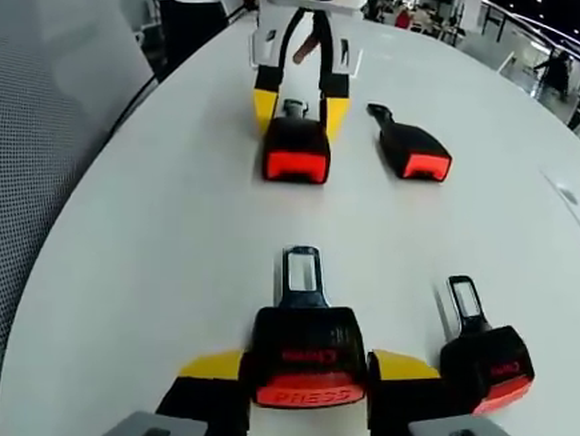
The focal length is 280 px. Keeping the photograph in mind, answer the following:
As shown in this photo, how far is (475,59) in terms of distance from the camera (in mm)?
1042

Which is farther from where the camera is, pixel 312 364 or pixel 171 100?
pixel 171 100

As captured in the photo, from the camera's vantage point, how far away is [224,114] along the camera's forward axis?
302 millimetres

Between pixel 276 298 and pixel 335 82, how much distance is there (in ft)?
0.606

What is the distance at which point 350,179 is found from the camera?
231 millimetres

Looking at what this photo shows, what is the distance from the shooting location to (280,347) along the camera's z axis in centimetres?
11.2

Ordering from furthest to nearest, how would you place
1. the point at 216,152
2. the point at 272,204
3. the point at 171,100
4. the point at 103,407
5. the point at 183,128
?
the point at 171,100
the point at 183,128
the point at 216,152
the point at 272,204
the point at 103,407

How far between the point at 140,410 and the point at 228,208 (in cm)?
14.2

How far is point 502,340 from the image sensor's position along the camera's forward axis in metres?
0.111

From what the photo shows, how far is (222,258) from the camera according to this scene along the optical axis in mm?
167

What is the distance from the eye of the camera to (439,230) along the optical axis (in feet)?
0.651

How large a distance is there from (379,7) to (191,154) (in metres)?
5.206

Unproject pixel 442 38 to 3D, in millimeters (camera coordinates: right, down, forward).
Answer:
(2368, -2920, 3357)

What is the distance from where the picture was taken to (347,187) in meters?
0.223

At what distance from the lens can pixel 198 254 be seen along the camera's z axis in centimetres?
16.8

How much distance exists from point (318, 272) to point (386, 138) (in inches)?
6.45

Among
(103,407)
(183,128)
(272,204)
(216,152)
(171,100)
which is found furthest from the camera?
(171,100)

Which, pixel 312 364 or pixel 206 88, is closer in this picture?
pixel 312 364

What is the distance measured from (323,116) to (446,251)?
0.155 m

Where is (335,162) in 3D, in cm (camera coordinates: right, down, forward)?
(4.0, -5.0, 24.7)

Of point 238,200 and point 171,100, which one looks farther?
point 171,100

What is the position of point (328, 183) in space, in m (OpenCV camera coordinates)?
(0.031, -0.028, 0.224)

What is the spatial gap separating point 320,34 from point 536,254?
0.287 m
